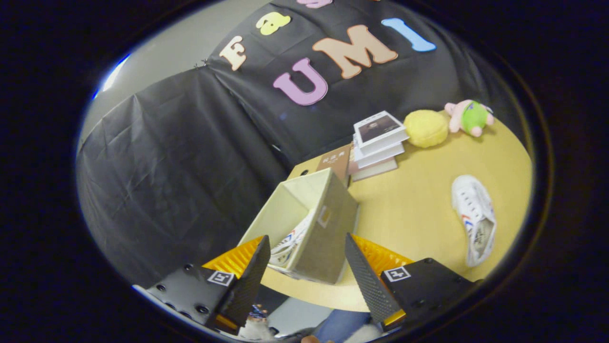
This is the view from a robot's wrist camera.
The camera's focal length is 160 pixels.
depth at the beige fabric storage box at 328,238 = 28.1 cm
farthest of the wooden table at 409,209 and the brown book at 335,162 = the brown book
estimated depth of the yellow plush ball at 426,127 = 37.6 cm
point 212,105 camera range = 84.9 cm
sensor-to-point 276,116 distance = 105.8 cm
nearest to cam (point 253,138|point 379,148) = point 379,148
